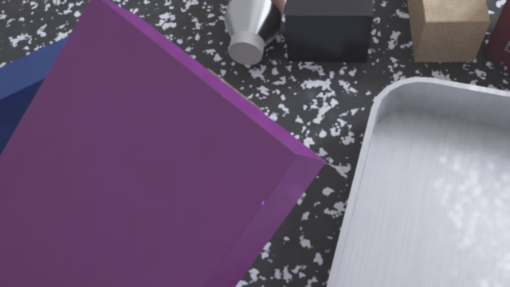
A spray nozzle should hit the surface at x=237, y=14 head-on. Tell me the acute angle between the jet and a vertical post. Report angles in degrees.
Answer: 39°
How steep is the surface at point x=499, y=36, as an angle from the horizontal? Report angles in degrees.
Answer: 90°
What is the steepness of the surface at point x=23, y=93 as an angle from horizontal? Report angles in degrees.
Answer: 89°
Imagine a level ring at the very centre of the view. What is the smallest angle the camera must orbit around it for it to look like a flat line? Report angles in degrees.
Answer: 59°
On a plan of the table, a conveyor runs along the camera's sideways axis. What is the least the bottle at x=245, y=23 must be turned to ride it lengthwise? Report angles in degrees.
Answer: 80°
